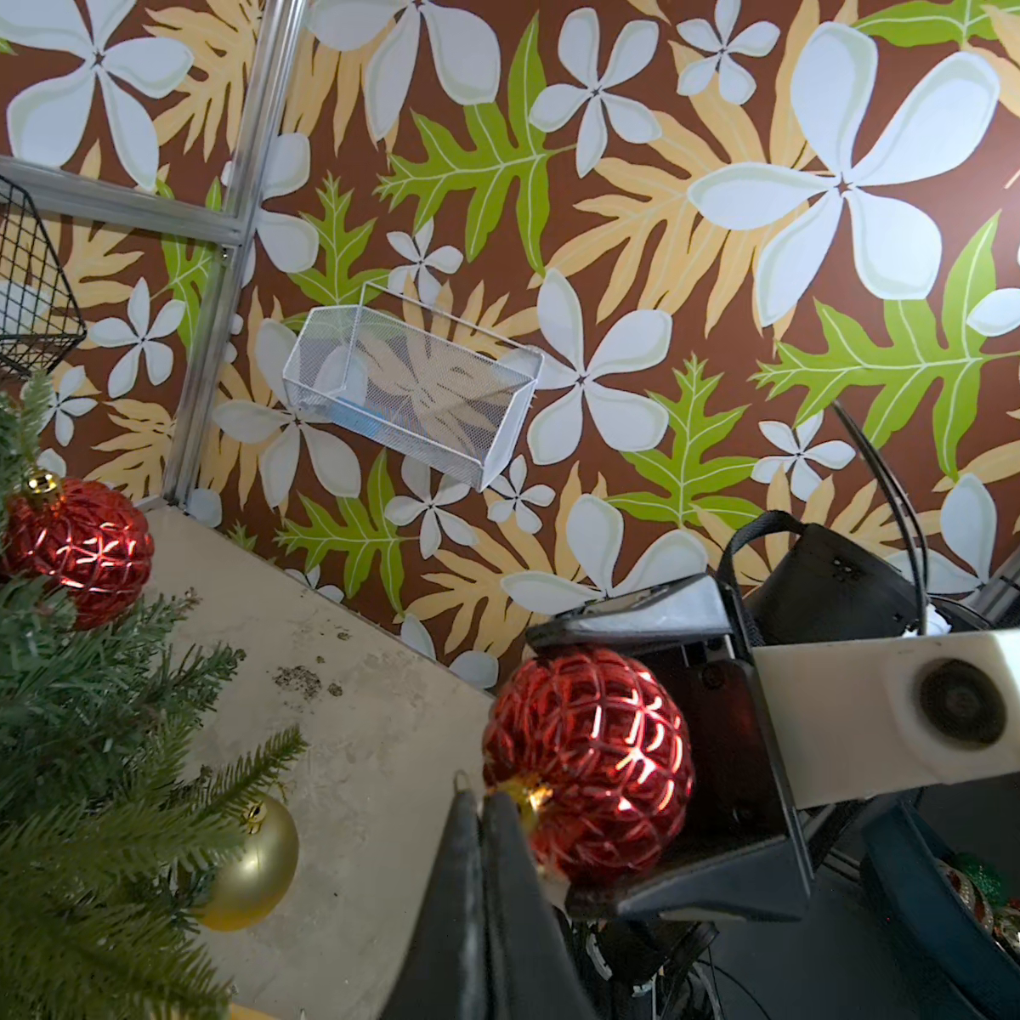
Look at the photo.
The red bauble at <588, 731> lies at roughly 5 inches from the camera.
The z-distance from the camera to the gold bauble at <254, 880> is 11 inches.
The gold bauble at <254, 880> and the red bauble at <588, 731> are 9 inches apart.
